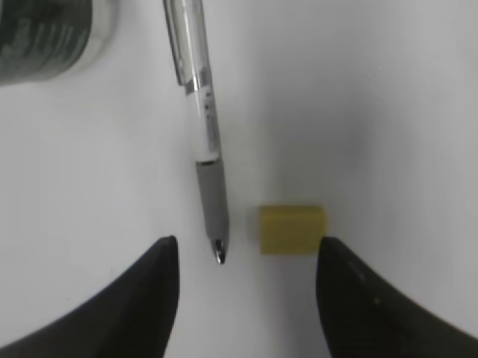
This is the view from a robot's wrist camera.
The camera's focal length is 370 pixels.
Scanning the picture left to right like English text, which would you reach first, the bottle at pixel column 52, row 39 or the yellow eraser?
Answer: The bottle.
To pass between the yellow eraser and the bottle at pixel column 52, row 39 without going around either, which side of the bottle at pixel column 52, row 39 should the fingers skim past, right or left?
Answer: Right.
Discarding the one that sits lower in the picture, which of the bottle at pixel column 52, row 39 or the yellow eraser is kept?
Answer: The bottle.
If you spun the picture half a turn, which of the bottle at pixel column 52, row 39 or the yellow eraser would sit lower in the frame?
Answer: The bottle.
